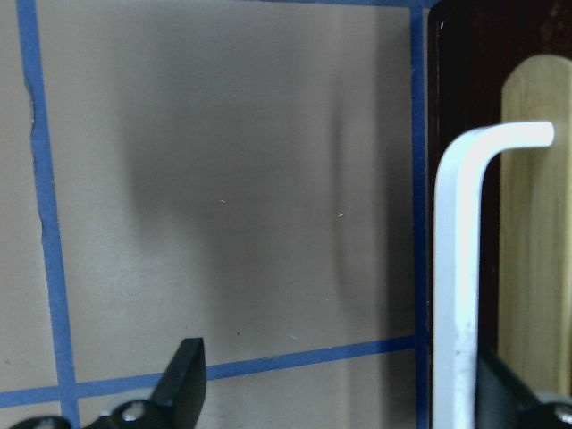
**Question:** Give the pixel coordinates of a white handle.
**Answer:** x=457, y=268

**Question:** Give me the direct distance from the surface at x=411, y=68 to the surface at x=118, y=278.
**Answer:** In the real scene, the surface at x=411, y=68 and the surface at x=118, y=278 are separated by 0.238 m, point to point.

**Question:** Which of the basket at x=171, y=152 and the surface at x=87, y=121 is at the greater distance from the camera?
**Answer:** I can't see the basket here.

